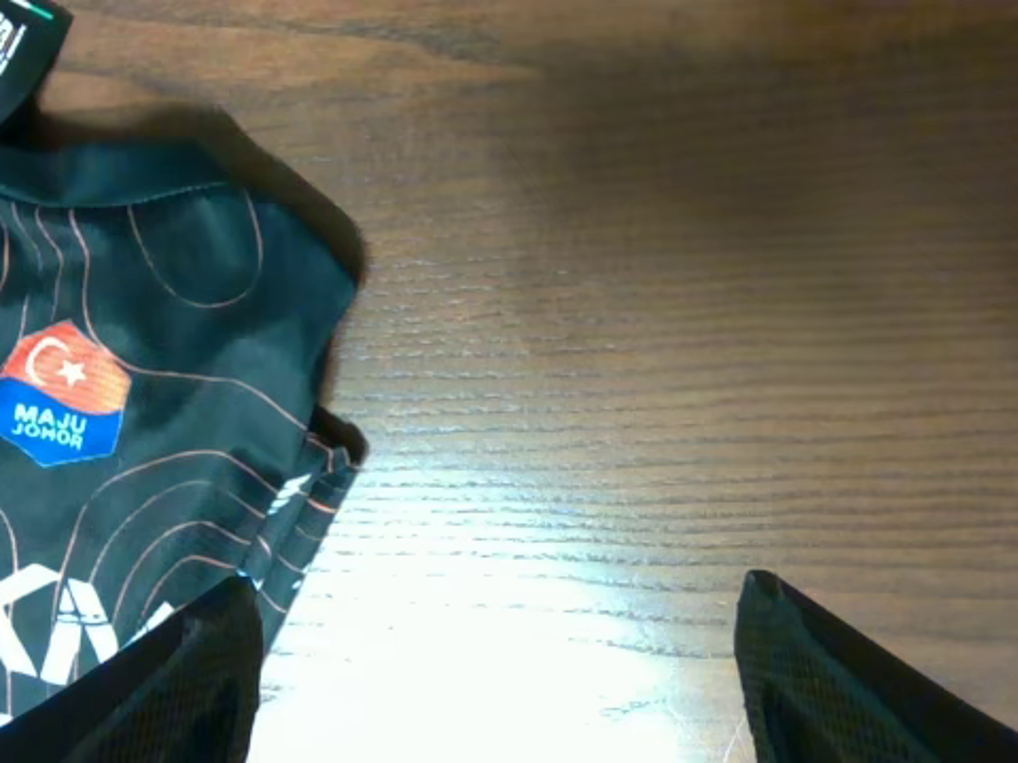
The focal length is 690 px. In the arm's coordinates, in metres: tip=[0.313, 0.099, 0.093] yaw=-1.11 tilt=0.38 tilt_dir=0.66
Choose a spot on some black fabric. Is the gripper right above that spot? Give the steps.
Black fabric: at (68, 268)
Spot straight below the gripper: (524, 479)
Error right in the image ≈ -0.129 m
Error up in the image ≈ 0.060 m
Image right, in the arm's axes = (cos(yaw), sin(yaw)) = (cos(-1.11), sin(-1.11)) = (0.445, -0.896)
Image up, in the arm's axes = (-sin(yaw), cos(yaw)) = (0.896, 0.445)
Move = error right × image right + error up × image up = -0.129 × (0.445, -0.896) + 0.060 × (0.896, 0.445) = (-0.004, 0.142) m
Target = tip + move = (0.313, 0.099) + (-0.004, 0.142) = (0.309, 0.241) m
Length of the move = √((-0.004)² + 0.142²) = 0.142 m
Lined up (within 0.02 m)? 0.142 ≥ 0.02, so no
